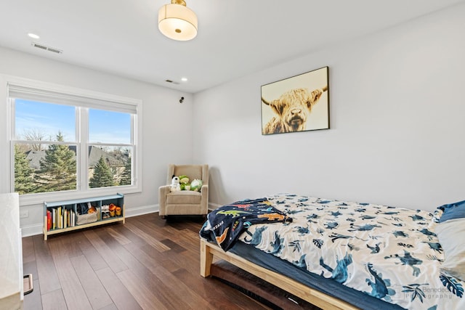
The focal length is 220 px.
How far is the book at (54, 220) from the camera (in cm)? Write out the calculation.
Opposite edges: (54, 208), (54, 229)
Actual size ≈ 29.5 cm
Size in pixels = 229 - 208 = 21 px
Depth = focal length · actual size / size in pixels = 220 · 29.5 / 21 = 309.0 cm
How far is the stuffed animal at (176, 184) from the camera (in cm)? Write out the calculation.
Opposite edges: (175, 175), (175, 191)
Actual size ≈ 28.4 cm
Size in pixels = 191 - 175 = 16 px
Depth = focal length · actual size / size in pixels = 220 · 28.4 / 16 = 390.5 cm
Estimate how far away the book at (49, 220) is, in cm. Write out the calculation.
Opposite edges: (48, 210), (48, 230)
Actual size ≈ 27.7 cm
Size in pixels = 230 - 210 = 20 px
Depth = focal length · actual size / size in pixels = 220 · 27.7 / 20 = 304.7 cm
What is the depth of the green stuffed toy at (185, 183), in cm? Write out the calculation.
Opposite edges: (184, 175), (184, 190)
Actual size ≈ 28.2 cm
Size in pixels = 190 - 175 = 15 px
Depth = focal length · actual size / size in pixels = 220 · 28.2 / 15 = 413.6 cm
